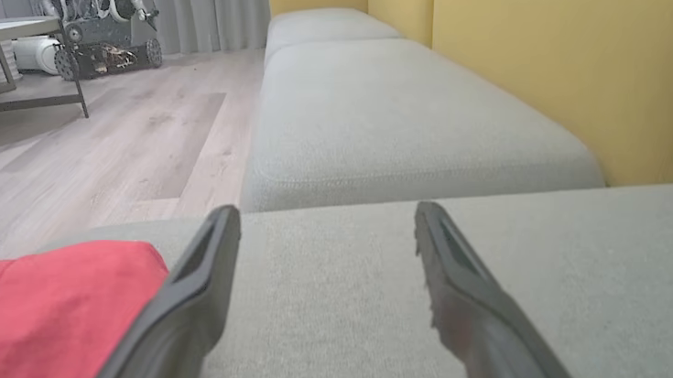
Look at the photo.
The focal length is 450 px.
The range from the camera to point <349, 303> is 34.0 centimetres.
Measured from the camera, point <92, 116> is 208.9 centimetres away.
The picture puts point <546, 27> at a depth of 88.5 centimetres.
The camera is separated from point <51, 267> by 27.2 centimetres.
